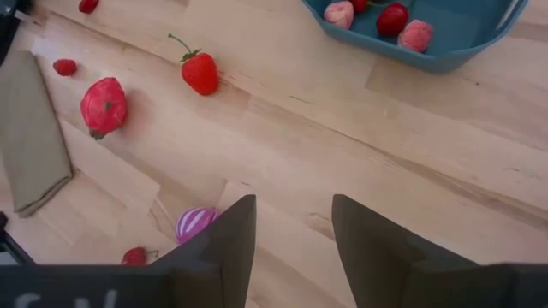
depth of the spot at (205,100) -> 317mm
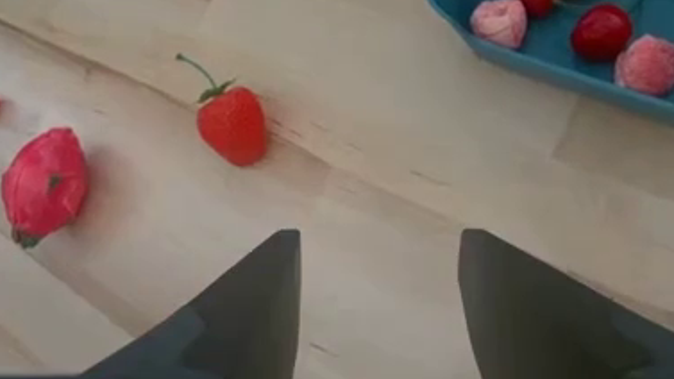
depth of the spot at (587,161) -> 267mm
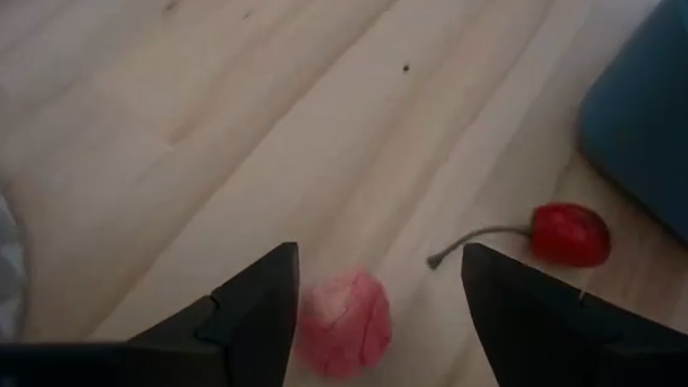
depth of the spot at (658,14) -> 114mm
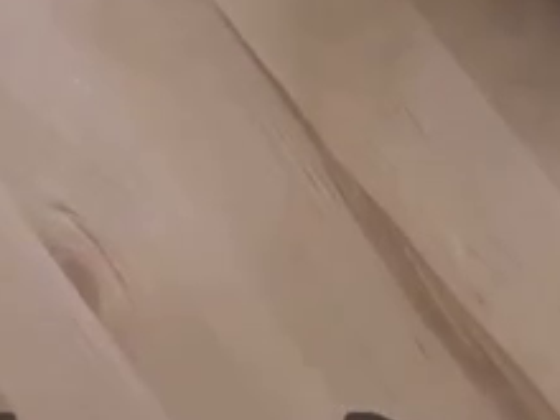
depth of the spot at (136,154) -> 269mm
